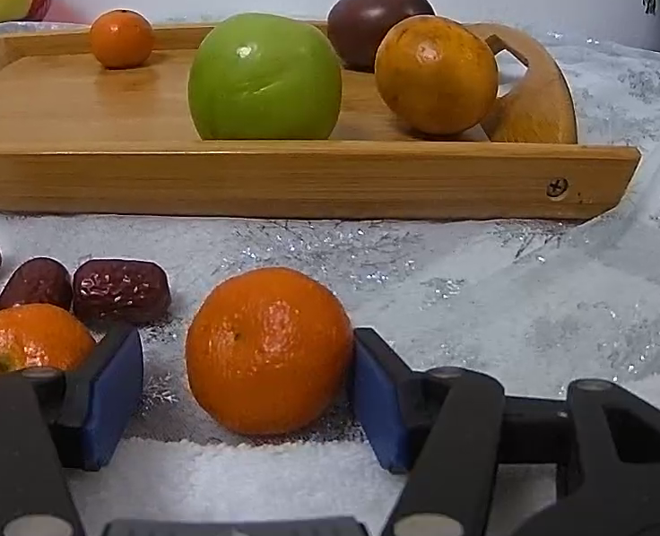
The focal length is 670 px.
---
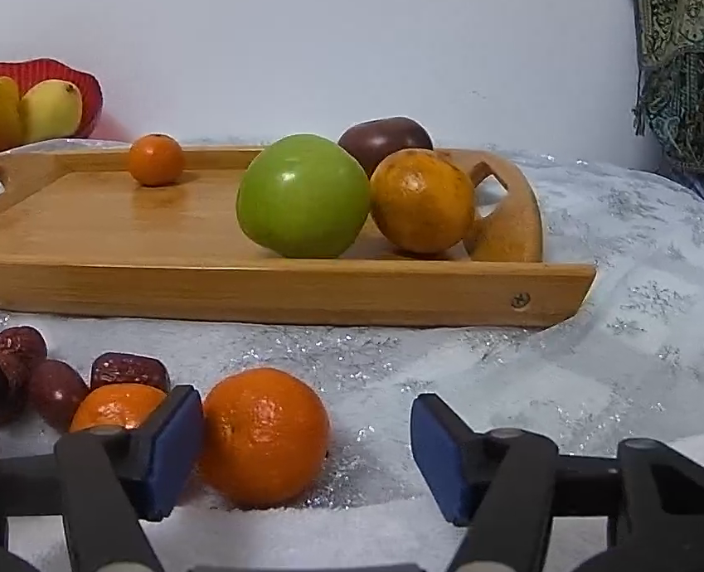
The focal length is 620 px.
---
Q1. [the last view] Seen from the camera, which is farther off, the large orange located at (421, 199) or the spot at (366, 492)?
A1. the large orange located at (421, 199)

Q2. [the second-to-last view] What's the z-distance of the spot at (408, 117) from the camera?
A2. 27.6 cm

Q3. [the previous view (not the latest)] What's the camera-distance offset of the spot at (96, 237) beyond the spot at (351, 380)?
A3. 7.2 cm

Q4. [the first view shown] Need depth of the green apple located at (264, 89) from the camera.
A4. 22.3 cm

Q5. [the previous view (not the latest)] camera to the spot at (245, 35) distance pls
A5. 22.8 cm

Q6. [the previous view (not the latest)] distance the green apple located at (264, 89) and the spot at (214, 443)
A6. 12.7 cm

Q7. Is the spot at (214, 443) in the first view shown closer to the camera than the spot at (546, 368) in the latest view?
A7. yes

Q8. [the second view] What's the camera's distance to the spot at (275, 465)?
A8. 16.0 cm

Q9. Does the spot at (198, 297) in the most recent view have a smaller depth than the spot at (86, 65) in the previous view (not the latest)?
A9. yes

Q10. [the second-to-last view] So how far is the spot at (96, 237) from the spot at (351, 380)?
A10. 11.8 cm

